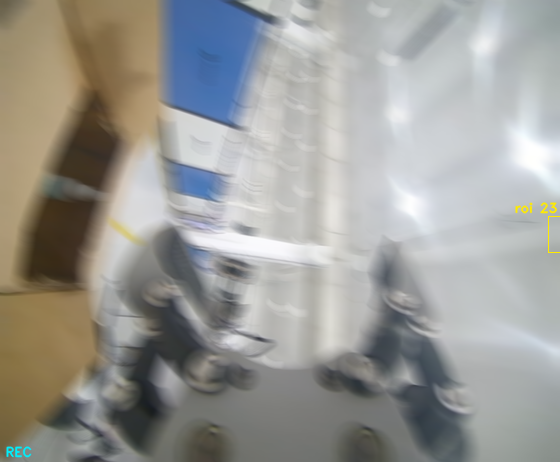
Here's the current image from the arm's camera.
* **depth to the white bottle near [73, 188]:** 1.0 feet
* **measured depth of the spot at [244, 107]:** 8.8 feet
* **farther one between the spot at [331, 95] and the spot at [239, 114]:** the spot at [331, 95]
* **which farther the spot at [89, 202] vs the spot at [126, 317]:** the spot at [126, 317]
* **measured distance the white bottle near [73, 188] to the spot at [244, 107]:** 9.4 feet
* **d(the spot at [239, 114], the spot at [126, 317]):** 10.2 feet
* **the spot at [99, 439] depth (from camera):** 5.4 feet
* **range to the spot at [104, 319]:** 7.9 feet
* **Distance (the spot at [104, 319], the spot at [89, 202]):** 9.9 feet
